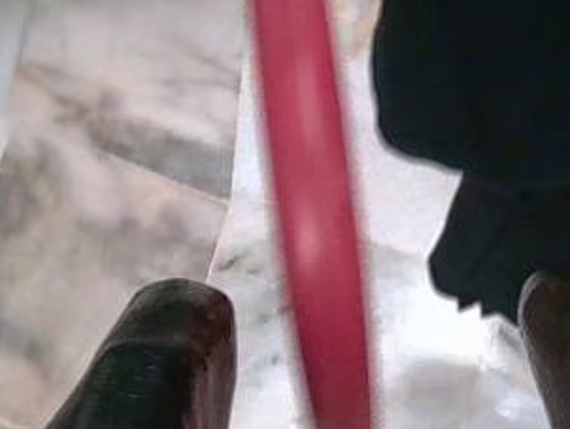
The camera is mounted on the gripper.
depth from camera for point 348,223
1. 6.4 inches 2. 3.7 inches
2. 3.7 inches
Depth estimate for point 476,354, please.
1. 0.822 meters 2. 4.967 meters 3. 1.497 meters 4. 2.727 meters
1. 0.822 meters
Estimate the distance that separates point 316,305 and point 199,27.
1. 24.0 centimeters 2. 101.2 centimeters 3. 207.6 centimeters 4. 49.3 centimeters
2. 101.2 centimeters
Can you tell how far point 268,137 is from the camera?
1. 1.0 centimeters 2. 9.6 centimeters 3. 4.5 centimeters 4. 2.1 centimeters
2. 9.6 centimeters
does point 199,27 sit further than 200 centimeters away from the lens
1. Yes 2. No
2. No
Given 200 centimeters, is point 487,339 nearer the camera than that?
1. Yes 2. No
1. Yes
